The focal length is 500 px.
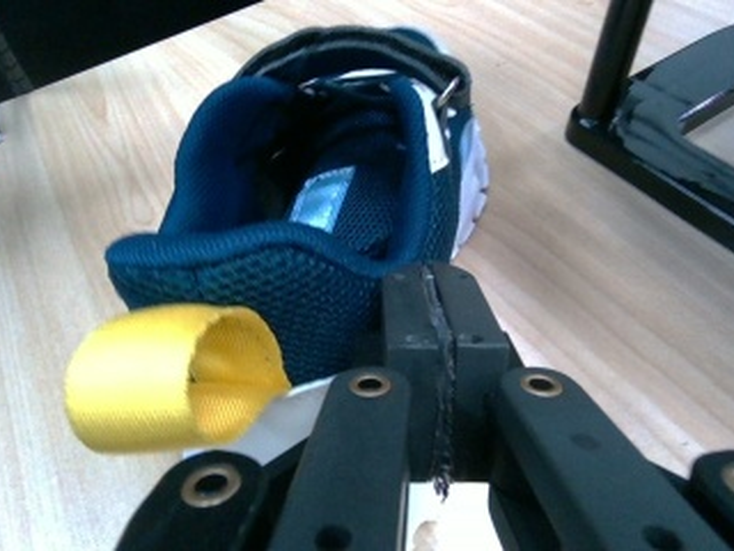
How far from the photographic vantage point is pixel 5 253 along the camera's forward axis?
238 mm

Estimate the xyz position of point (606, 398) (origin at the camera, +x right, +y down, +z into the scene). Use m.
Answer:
(0.080, 0.041, 0.163)

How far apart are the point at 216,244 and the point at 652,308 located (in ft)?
0.52

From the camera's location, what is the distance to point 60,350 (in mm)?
201

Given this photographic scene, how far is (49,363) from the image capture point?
198 mm

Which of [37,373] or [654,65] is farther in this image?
[654,65]

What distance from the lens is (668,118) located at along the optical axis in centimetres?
22.4

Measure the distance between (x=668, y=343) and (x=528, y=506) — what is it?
0.14 m

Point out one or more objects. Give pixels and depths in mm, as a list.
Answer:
- navy heel collar [276, 276]: 95 mm

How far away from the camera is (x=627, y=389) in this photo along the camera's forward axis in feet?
0.54

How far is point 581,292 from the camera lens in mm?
188

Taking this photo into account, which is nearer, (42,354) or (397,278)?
(397,278)

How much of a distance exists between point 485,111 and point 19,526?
0.26 meters

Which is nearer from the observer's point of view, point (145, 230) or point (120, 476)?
point (120, 476)

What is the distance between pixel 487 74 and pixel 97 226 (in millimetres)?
220

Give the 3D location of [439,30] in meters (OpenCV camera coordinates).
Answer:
(0.046, -0.155, 0.314)

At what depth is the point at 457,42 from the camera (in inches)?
11.97

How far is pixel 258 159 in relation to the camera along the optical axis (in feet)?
0.55
